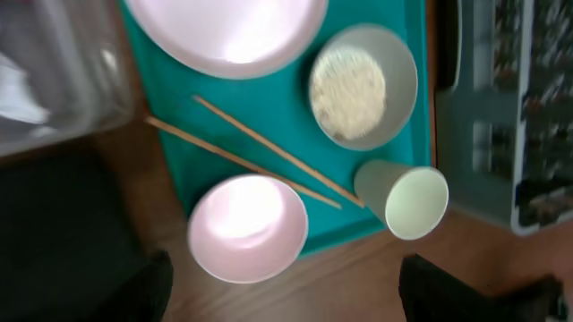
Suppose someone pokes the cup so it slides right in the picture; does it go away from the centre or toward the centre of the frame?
away from the centre
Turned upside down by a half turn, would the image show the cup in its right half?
no
